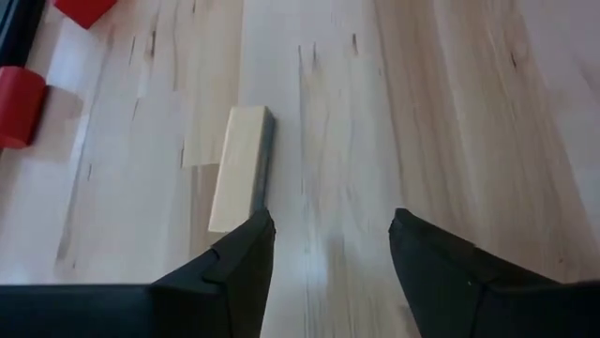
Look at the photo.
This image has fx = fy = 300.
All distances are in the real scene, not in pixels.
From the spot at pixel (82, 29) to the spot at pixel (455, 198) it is 34.4 centimeters.
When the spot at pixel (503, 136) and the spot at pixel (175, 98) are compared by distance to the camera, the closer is the spot at pixel (503, 136).
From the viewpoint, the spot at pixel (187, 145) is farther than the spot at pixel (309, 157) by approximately 2.7 centimeters.
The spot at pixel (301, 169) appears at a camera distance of 17.7 centimeters.
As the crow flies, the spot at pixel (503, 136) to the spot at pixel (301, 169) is 10.7 centimeters.
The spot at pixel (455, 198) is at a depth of 15.0 centimeters.
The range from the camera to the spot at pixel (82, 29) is 28.1 centimeters.
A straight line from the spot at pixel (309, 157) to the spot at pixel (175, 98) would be 11.6 centimeters long.
